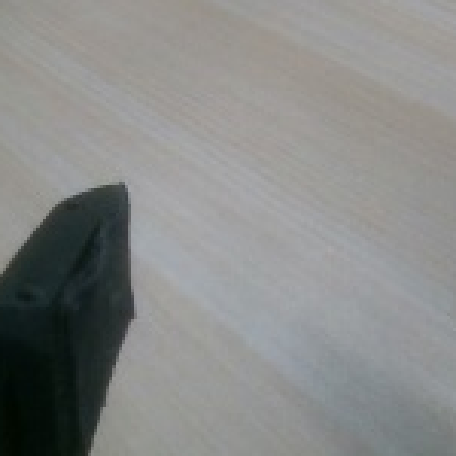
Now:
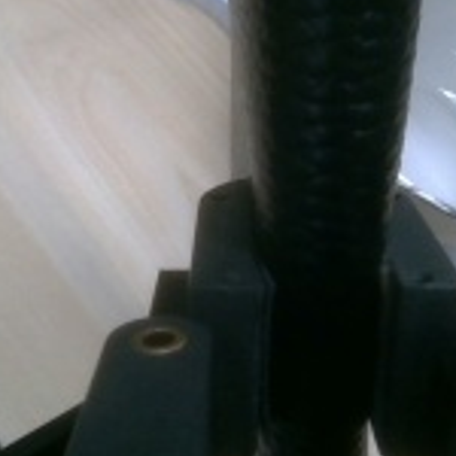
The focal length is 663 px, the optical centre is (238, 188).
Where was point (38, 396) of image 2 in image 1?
out of view
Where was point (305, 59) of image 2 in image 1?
moved
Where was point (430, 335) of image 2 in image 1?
on the gripper
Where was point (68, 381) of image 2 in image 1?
out of view
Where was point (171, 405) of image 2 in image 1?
on the gripper
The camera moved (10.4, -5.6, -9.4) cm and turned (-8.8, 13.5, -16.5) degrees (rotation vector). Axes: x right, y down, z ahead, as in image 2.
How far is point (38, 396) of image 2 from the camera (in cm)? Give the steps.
In image 1: out of view, so can't triangulate
Depth by eye ≈ 24.5 cm
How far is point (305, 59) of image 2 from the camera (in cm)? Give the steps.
In image 1: it moved, so can't triangulate
Depth by eye ≈ 7.3 cm
